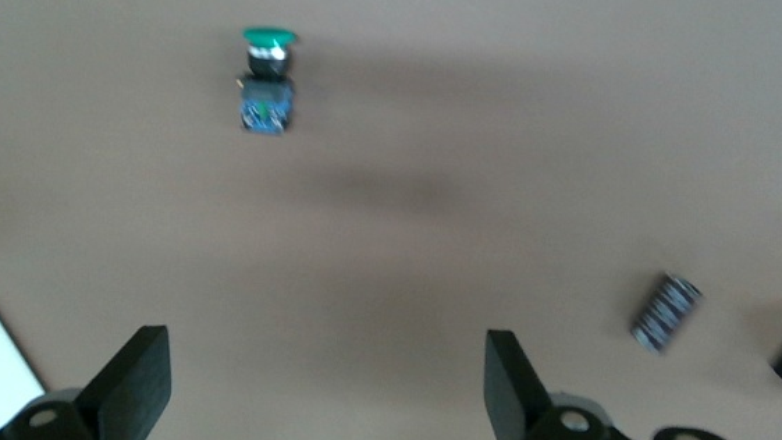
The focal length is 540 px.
gripper translation to the green cap located at (260,36) ... left 67 mm, then up 114 mm, then forward 255 mm
